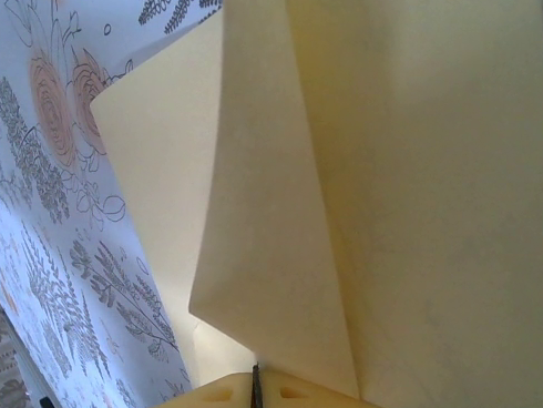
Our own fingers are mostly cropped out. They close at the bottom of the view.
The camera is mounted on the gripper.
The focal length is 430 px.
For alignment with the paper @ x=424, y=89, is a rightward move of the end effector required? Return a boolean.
true
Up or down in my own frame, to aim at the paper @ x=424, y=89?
up
